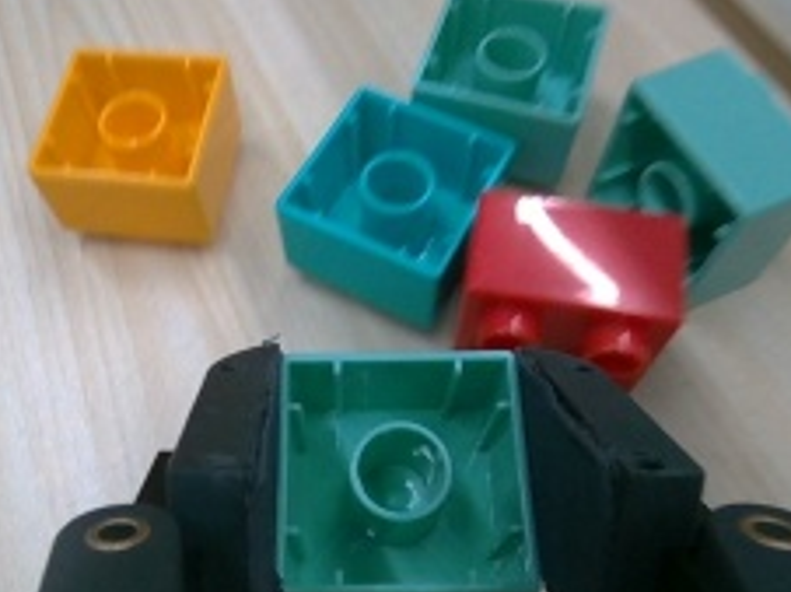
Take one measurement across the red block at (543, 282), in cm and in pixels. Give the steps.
Real size ≈ 3.1 cm
Edges: (467, 270), (684, 306)
Apparent size = √((684 - 467)² + (306 - 270)²) = 220 px
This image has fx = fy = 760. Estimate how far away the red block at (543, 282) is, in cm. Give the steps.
Distance = focal length · real size / apparent size = 760 · 3.1 / 220 = 10.7 cm
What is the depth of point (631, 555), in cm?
7.2
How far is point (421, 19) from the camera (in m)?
0.181
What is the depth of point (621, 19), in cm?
17.7
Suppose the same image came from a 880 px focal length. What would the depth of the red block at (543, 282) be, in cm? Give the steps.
Distance = focal length · real size / apparent size = 880 · 3.1 / 220 = 12.4 cm
